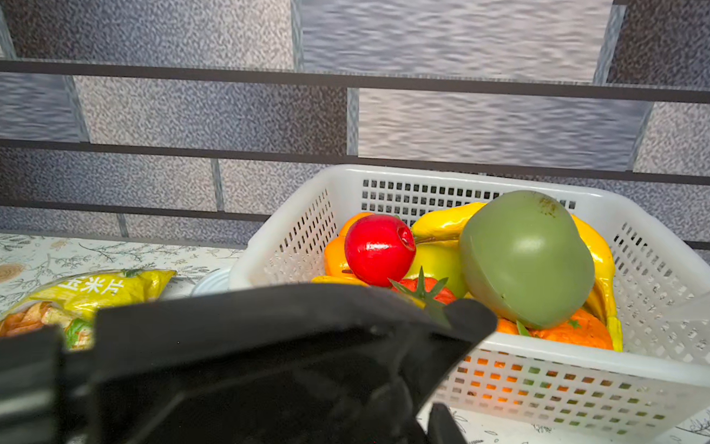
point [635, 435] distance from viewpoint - 9.9 in
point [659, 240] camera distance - 12.4 in
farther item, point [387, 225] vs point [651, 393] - Point [387, 225]
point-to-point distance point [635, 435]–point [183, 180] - 21.4 in
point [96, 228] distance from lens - 21.8 in
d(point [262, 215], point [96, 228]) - 10.1 in
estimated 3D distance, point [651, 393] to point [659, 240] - 6.3 in
